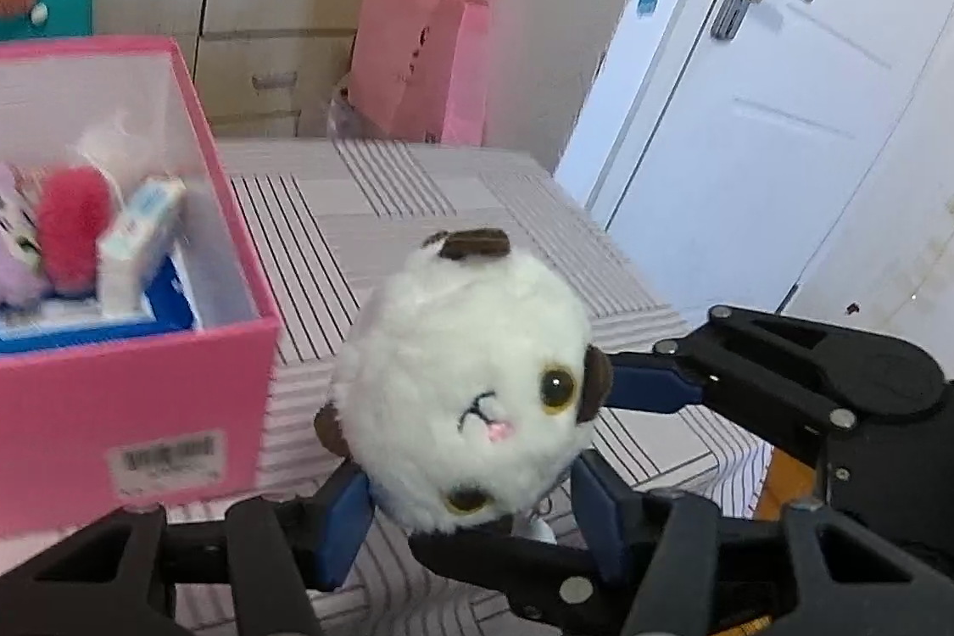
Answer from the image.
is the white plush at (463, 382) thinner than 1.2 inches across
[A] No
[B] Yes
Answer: A
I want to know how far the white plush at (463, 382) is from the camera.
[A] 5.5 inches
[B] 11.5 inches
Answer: A
